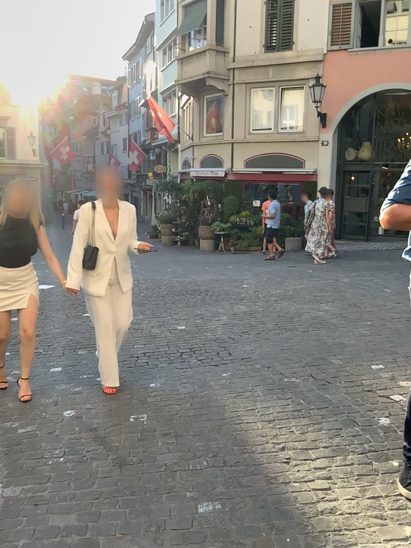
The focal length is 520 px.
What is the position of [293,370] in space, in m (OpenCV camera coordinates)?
(0.71, 0.78, 4.23)

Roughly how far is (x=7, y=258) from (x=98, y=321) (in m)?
0.77

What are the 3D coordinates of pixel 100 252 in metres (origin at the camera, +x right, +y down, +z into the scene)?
(-0.76, -0.15, 3.76)

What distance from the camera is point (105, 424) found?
334 centimetres

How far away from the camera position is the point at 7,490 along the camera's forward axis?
2.56 metres

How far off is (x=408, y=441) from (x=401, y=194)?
3.80ft

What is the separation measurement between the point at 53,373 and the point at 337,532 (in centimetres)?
291

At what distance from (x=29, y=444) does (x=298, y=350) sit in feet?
8.24

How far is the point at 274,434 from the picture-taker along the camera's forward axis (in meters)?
3.10

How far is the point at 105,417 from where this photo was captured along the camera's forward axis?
3.47 m

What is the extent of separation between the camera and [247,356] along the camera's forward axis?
4.67 metres

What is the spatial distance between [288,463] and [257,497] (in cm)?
38

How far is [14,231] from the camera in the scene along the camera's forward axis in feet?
11.9

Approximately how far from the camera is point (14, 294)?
368 cm

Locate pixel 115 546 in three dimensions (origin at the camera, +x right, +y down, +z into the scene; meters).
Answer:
(-0.36, 1.07, 2.09)

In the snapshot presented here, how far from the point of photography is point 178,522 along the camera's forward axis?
2247mm

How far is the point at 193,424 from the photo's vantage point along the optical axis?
10.8ft

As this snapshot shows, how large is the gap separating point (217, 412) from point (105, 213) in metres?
1.58
